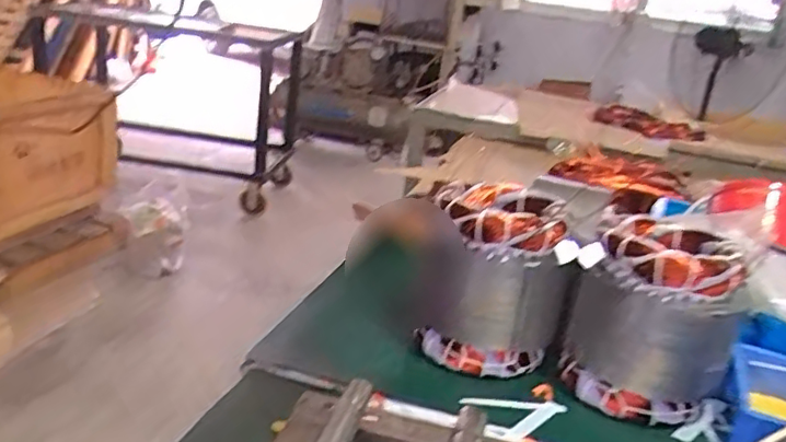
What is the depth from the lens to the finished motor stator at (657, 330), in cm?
63.2
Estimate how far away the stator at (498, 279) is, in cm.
67.7
